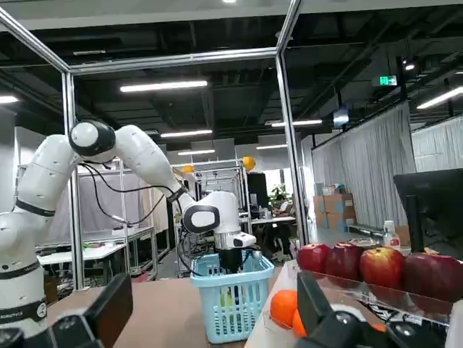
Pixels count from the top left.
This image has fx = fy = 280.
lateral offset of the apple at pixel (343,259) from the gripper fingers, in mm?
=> Lining my fingers up with the apple at pixel (343,259) takes a sideways move of 216 millimeters to the right.
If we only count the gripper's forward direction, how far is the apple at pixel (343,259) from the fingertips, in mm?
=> Along the tool axis, the apple at pixel (343,259) sits beyond the tool tip by 356 millimeters.
